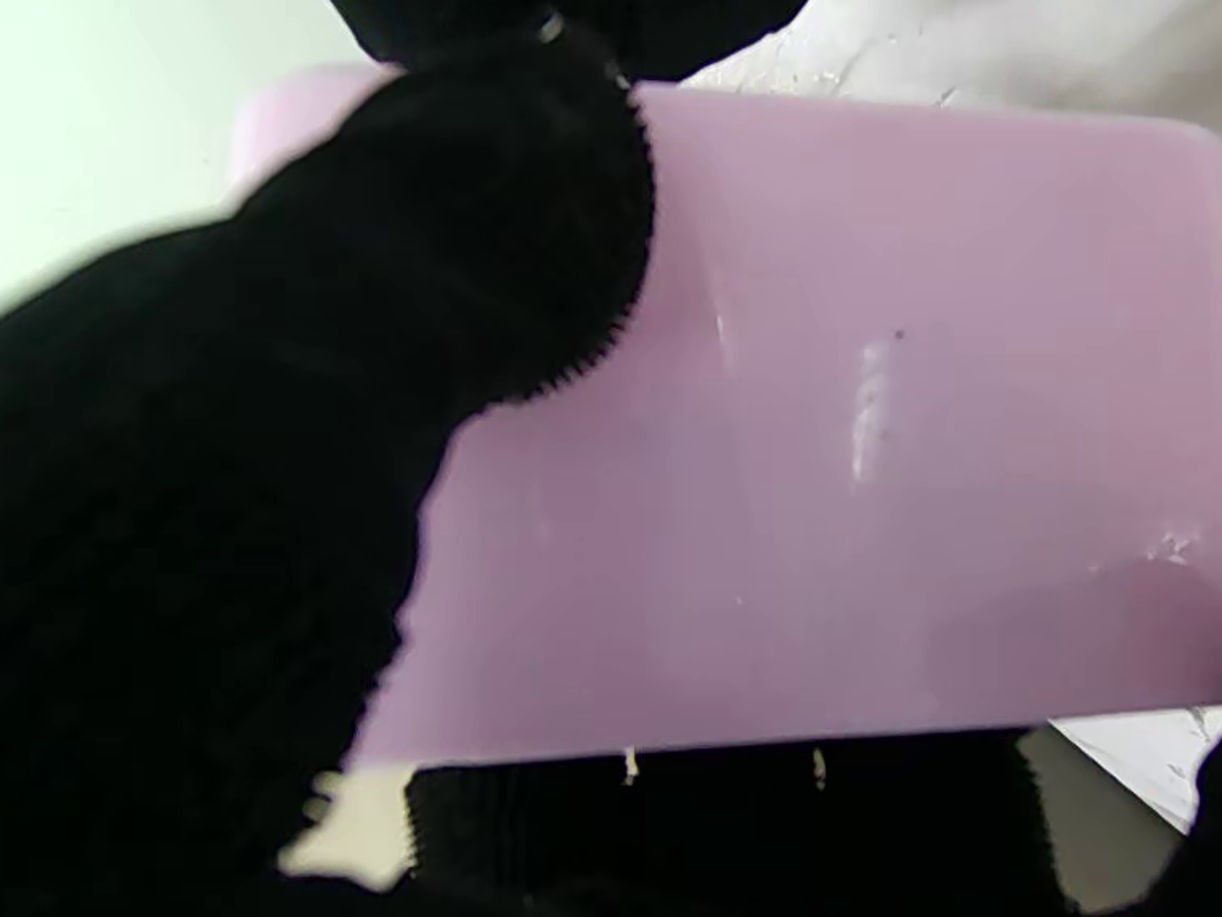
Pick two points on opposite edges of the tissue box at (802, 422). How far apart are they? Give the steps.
Physical size ≈ 7.0 cm
Edges: (779, 97), (826, 737)
Size in pixels = sqrt((826 - 779)^2 + (737 - 97)^2) = 642 px
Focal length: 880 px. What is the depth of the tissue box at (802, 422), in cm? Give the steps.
Depth = focal length * physical size / size in pixels = 880 * 7.0 / 642 = 9.6 cm
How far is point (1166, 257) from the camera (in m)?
0.10
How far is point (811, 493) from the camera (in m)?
0.09
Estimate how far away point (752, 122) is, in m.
0.10
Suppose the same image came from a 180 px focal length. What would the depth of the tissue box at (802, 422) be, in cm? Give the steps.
Depth = focal length * physical size / size in pixels = 180 * 7.0 / 642 = 2.0 cm
